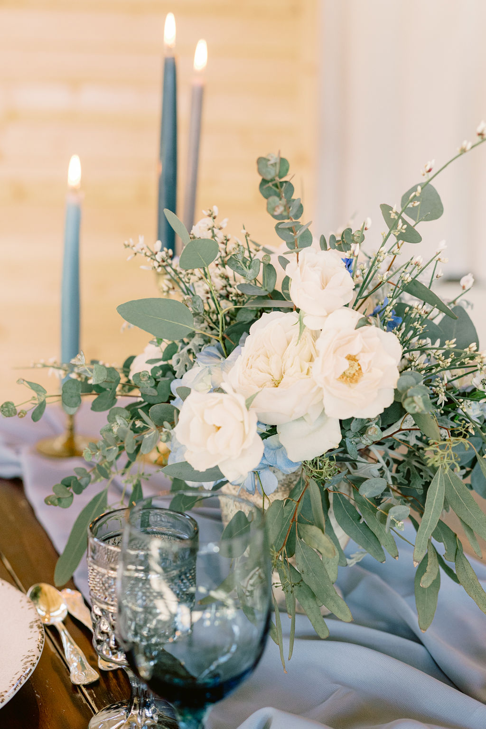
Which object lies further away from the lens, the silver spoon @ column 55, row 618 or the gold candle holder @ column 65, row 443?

The gold candle holder

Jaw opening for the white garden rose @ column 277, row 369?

About 7.4 cm

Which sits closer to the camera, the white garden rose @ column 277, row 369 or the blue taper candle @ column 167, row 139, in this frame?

The white garden rose

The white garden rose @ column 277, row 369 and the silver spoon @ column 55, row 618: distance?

About 28.2 cm

